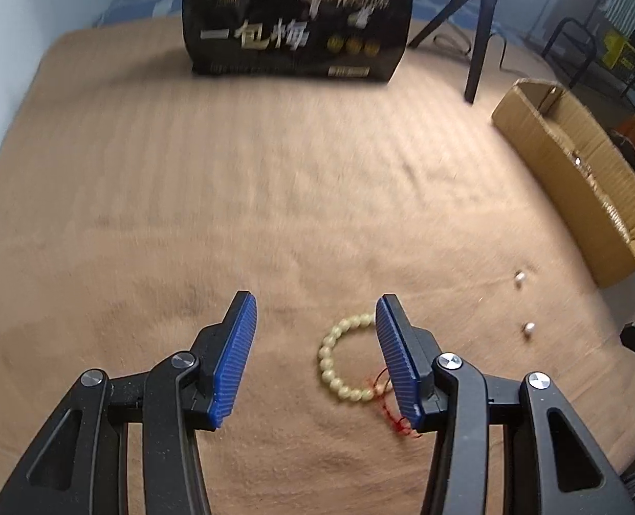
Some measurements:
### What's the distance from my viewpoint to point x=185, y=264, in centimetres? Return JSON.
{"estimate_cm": 20.0}

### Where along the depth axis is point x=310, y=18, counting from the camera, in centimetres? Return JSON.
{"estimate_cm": 24.3}

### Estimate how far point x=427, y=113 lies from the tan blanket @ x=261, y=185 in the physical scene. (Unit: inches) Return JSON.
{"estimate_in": 8.0}

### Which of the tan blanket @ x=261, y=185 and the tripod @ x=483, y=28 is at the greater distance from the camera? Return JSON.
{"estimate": "tripod"}

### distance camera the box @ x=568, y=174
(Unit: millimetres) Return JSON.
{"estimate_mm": 239}

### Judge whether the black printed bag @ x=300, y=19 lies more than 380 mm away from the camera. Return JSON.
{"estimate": false}

